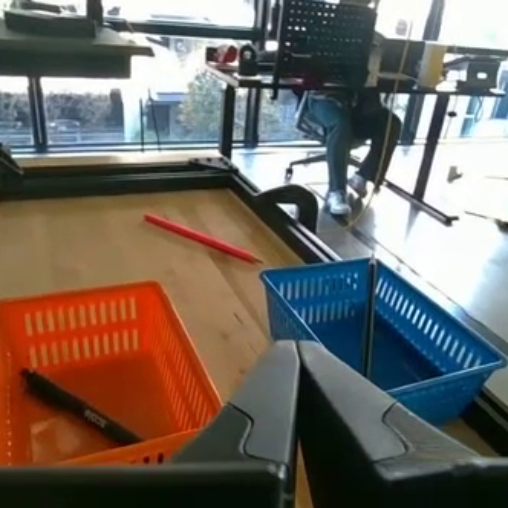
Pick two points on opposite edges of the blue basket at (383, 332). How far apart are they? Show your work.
True span ~ 17.2 cm
Opposite edges: (268, 269), (483, 383)
Apparent span = sqrt((483 - 268)**2 + (383 - 269)**2) = 243 px
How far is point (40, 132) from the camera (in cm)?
316.4
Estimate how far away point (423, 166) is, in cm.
326.1
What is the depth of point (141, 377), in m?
0.35
